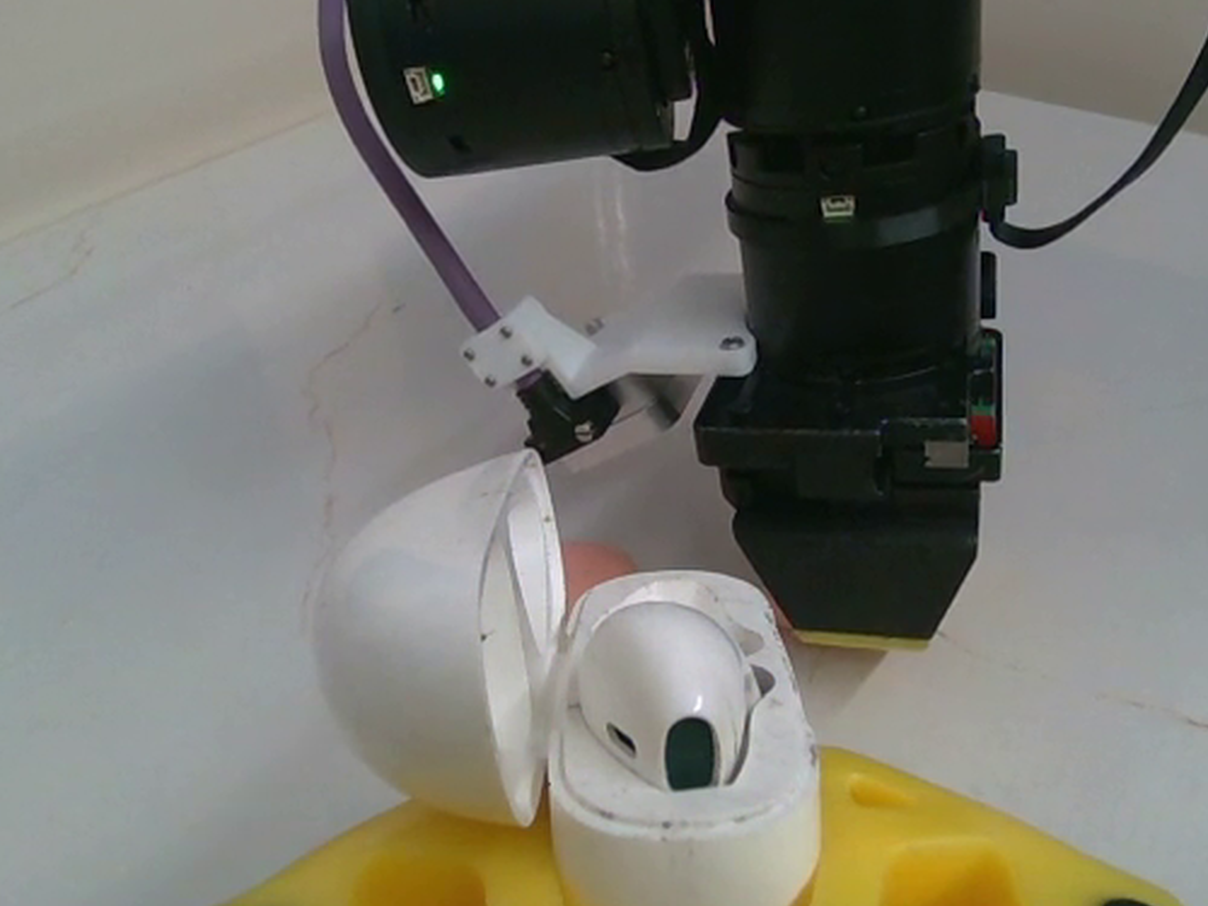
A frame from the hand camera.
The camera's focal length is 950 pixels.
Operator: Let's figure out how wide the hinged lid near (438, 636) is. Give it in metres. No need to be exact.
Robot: Best guess: 0.02 metres.
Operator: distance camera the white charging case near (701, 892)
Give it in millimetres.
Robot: I'd say 62 millimetres.
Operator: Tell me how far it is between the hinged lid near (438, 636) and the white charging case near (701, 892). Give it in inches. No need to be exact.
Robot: My estimate is 1 inch.
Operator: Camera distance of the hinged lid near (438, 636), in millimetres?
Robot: Roughly 63 millimetres.
